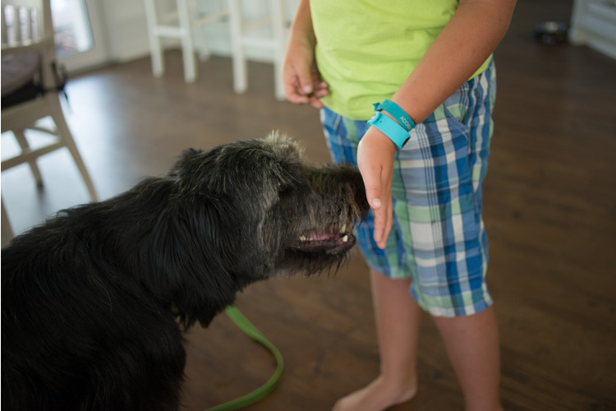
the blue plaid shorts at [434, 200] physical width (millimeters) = 302
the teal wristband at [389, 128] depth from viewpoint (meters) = 1.09
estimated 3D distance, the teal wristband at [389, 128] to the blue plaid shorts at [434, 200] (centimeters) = 18
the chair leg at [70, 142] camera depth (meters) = 2.22
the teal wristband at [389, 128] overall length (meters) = 0.06
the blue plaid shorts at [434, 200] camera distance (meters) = 1.22
